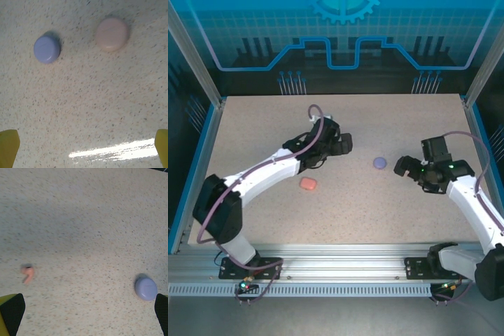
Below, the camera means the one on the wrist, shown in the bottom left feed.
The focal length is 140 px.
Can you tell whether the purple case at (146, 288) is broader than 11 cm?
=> no
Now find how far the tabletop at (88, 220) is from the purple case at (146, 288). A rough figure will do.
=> I'd say 20 cm.
